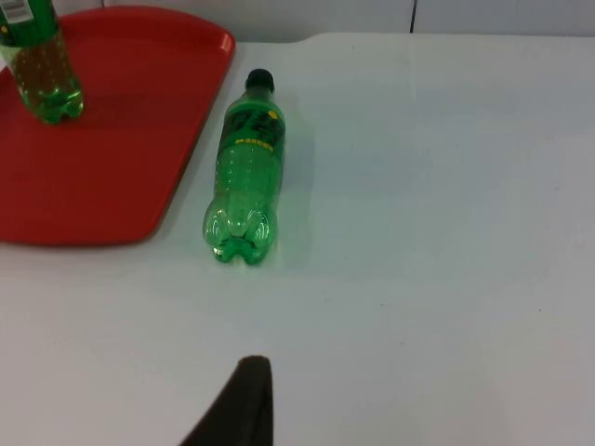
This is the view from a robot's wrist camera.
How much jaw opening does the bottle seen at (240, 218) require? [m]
I'd put it at 0.060m.
